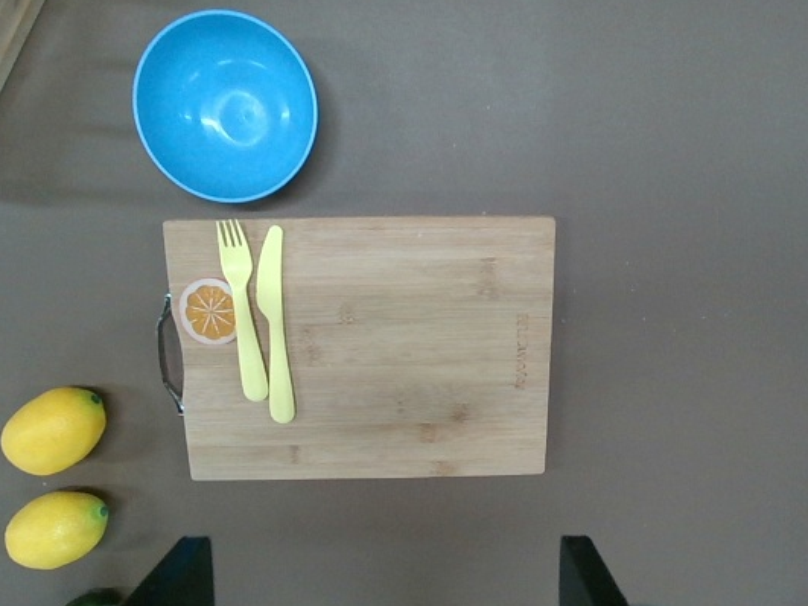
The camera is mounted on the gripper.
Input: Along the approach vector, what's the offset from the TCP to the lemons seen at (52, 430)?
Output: 31.4 centimeters.
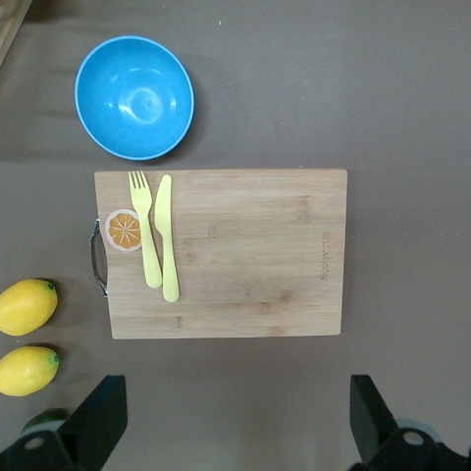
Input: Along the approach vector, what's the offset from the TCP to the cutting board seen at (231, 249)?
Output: 35.3 centimeters.
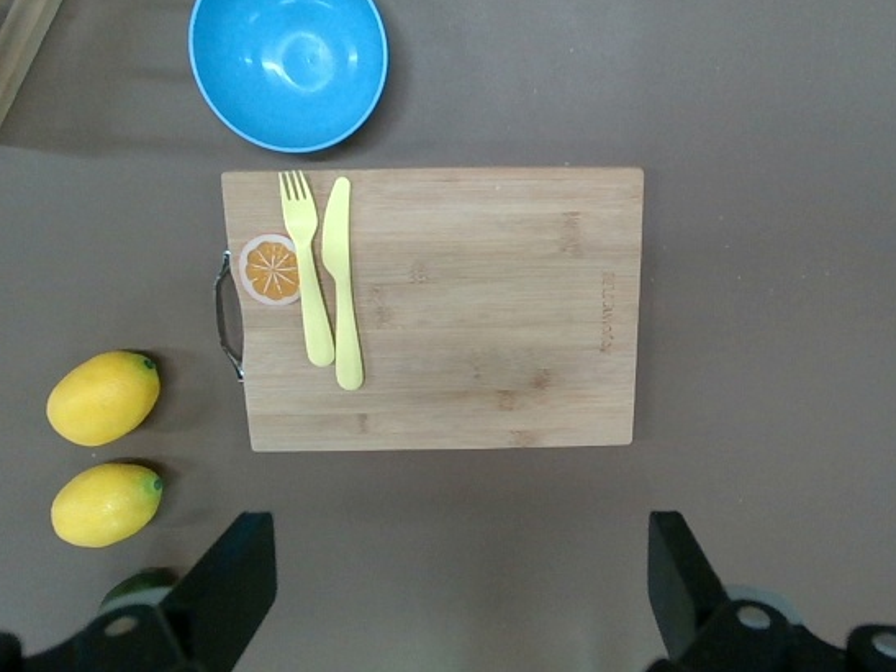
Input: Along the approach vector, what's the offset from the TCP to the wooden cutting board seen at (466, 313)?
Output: 35.5 centimeters.
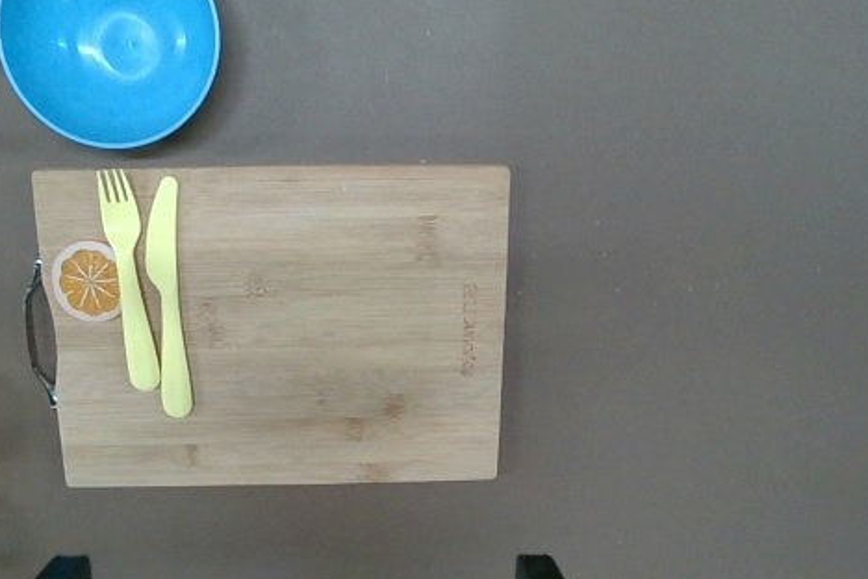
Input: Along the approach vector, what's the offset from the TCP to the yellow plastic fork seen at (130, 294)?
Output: 34.1 centimeters.
